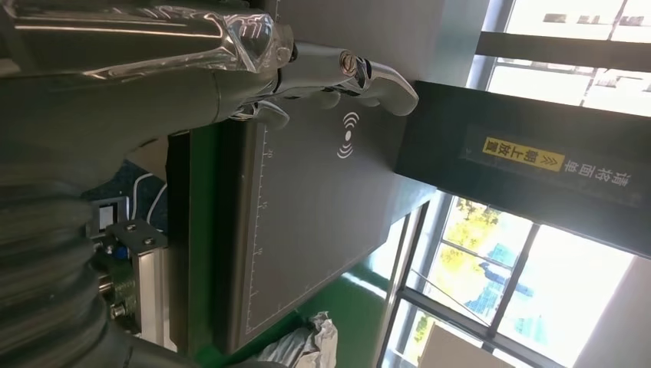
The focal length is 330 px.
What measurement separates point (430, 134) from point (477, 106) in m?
0.071

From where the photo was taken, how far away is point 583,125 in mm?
351

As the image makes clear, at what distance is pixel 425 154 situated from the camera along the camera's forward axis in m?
0.471

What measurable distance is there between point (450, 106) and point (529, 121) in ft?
0.314

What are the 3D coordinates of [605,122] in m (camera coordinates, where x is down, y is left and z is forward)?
(-0.067, -0.289, 0.339)

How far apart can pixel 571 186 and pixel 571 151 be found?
0.130ft

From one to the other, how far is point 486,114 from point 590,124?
106 mm

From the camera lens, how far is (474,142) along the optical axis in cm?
42.7

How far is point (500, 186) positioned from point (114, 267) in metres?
0.447

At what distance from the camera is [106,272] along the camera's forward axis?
322mm

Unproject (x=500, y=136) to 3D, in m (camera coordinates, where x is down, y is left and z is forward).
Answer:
(-0.063, -0.214, 0.406)

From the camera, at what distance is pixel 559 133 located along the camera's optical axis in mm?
367

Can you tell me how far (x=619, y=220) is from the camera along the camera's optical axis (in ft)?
1.132

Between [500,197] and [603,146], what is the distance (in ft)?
0.384

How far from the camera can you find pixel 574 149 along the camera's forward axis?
0.360m

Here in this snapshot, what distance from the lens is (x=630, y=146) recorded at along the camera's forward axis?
0.329 metres

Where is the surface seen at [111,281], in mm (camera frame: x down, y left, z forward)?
(93, 209, 319)

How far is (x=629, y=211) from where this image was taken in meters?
0.338
